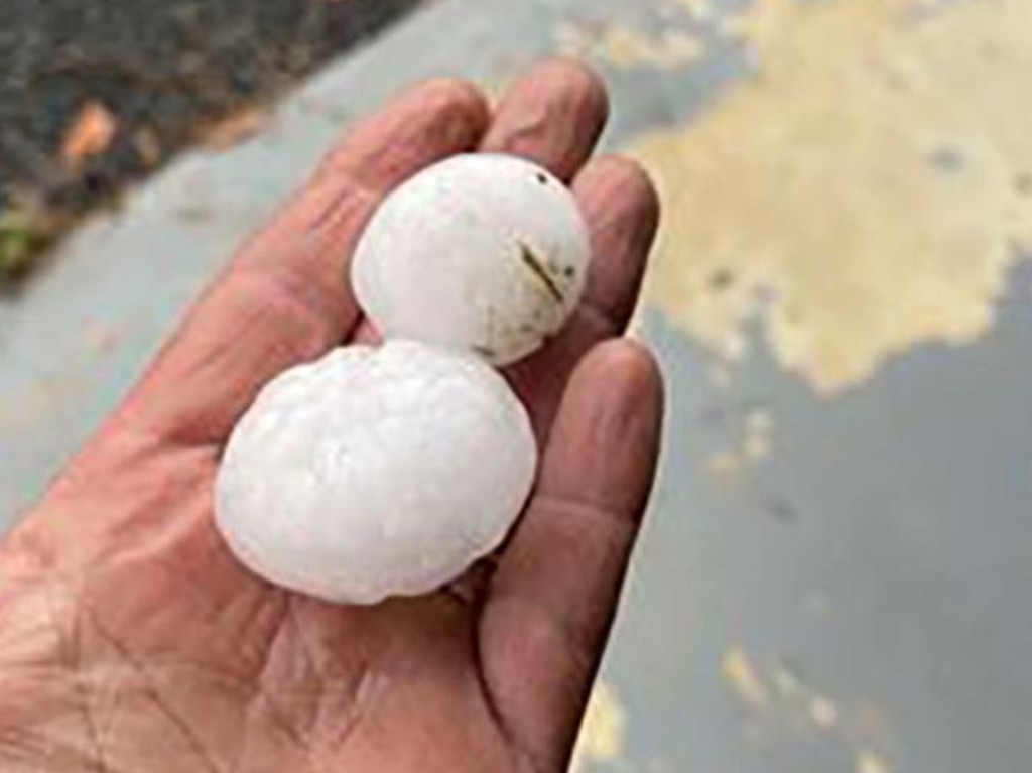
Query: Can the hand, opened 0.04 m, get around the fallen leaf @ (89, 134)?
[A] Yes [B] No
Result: [A] Yes
